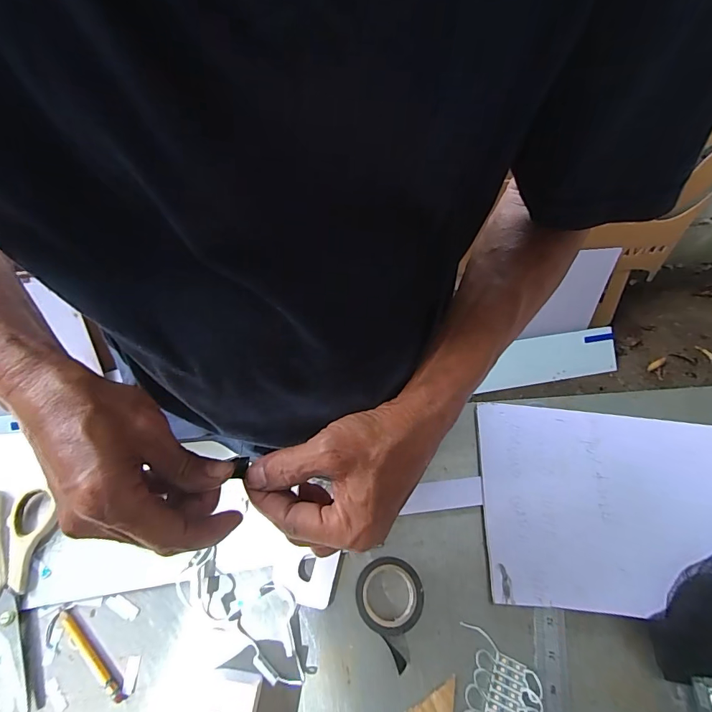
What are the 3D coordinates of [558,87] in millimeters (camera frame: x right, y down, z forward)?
(101, -133, 203)

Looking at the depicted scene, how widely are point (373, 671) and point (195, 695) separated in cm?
14.8

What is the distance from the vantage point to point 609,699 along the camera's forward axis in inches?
13.85

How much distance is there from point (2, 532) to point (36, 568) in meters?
0.049

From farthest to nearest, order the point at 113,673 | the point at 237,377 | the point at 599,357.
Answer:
1. the point at 599,357
2. the point at 113,673
3. the point at 237,377

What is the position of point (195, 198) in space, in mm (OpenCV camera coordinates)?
(-77, -76, 196)

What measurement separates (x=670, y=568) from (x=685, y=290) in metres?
1.580

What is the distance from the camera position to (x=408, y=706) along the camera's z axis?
0.341 m

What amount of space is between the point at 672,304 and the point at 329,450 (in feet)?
5.777

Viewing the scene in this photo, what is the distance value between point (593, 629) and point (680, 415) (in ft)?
0.900

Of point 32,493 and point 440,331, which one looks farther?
point 32,493

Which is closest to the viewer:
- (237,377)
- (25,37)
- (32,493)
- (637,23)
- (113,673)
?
(25,37)

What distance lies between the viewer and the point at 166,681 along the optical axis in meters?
0.337

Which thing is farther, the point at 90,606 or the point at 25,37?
the point at 90,606

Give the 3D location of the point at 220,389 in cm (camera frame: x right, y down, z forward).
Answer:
(-9.3, 2.3, 28.0)

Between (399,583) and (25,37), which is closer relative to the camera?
(25,37)

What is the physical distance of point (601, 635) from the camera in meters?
0.376

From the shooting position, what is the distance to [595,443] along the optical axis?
1.499 feet

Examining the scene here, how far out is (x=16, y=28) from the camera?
145 mm

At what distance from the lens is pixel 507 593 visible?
14.93 inches

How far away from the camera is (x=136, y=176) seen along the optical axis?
0.187 metres

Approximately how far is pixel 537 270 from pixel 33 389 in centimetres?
32.5

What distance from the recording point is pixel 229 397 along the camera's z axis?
0.288m
